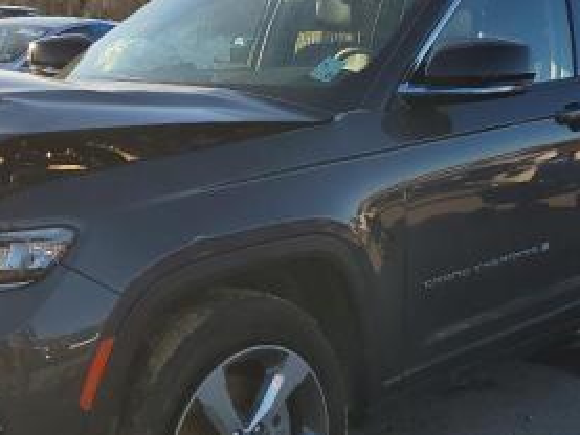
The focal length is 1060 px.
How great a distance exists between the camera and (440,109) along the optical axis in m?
3.56

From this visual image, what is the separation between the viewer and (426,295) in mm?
3510

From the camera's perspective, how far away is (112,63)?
13.7 feet

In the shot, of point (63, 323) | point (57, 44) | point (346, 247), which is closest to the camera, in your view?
point (63, 323)

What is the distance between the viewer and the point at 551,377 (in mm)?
5099

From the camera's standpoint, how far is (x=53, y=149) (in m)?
2.64

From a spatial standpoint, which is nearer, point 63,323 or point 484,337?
point 63,323

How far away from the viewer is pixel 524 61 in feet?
11.4

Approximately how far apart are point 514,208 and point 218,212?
4.55 ft

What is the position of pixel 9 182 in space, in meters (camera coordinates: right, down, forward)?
(-0.69, -0.09, 2.61)

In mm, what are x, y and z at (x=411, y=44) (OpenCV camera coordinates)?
(399, -569, 3529)

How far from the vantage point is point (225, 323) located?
2876 millimetres

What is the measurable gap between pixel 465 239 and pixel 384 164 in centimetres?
49

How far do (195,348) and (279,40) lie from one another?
146cm

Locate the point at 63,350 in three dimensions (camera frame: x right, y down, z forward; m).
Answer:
(-0.54, 0.32, 2.52)

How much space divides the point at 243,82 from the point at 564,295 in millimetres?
1578

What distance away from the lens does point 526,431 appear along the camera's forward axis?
4375mm

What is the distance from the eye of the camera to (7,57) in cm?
1219

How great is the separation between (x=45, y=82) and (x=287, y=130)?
715mm

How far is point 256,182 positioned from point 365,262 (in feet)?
1.61

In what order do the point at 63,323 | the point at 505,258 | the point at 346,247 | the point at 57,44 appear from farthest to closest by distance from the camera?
1. the point at 57,44
2. the point at 505,258
3. the point at 346,247
4. the point at 63,323

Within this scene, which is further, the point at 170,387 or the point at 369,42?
the point at 369,42

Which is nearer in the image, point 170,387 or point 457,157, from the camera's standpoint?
point 170,387
